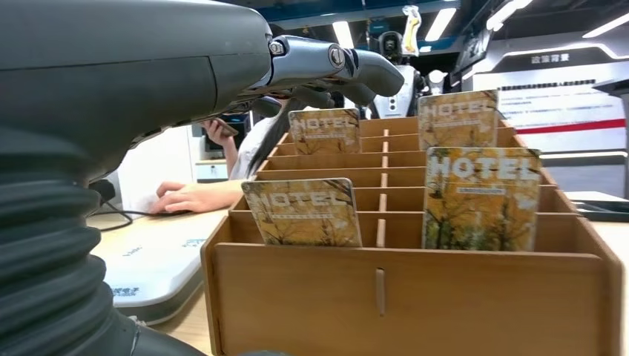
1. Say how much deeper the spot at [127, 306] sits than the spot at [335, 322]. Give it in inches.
2.2 inches.
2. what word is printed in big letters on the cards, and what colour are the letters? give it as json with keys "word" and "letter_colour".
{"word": "HOTEL", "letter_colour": "white"}
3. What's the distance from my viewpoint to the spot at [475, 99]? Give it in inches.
8.5 inches.
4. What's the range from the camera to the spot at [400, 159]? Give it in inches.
9.2 inches.
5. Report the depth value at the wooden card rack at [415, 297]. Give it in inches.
6.3 inches.
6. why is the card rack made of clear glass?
it isn't clear glass, it's a brown rack that looks like wood.
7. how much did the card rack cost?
can't tell from the photo
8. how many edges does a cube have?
twelve edges
